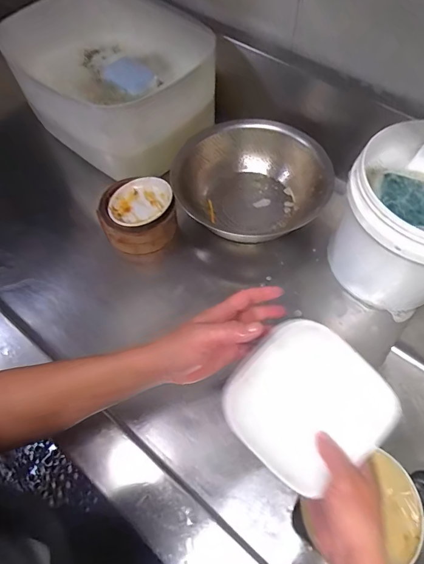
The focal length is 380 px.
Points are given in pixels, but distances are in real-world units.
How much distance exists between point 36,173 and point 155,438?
0.688 m

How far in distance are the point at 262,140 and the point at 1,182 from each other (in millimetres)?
655

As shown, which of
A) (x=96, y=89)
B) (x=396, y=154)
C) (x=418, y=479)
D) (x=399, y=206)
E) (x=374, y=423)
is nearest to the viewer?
(x=374, y=423)

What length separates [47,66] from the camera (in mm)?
820

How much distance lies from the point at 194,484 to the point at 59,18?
2.716ft

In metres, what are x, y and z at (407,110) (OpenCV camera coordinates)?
(0.312, -0.274, 0.605)

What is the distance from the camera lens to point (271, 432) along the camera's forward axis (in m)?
0.411

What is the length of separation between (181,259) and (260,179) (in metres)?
0.226

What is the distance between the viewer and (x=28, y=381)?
0.411 metres

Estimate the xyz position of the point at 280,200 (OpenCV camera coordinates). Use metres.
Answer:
(0.132, -0.156, 0.724)

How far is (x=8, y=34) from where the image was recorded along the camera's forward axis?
681 mm

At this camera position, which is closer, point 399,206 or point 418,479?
point 399,206

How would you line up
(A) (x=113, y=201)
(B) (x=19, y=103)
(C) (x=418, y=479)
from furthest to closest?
(B) (x=19, y=103), (C) (x=418, y=479), (A) (x=113, y=201)

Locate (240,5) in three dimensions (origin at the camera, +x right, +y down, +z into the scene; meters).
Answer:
(0.065, -0.625, 0.853)

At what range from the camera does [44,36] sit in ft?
2.390

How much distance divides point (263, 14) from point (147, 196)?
594 mm

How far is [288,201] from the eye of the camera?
2.381 feet

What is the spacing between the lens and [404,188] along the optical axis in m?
0.519

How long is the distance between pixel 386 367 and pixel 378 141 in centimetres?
55.2

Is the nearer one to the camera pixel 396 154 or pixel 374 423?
pixel 374 423

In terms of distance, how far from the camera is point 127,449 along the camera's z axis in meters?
0.499

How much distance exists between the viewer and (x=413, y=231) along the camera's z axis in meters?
0.468

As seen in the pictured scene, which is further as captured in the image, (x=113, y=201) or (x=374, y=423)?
(x=113, y=201)
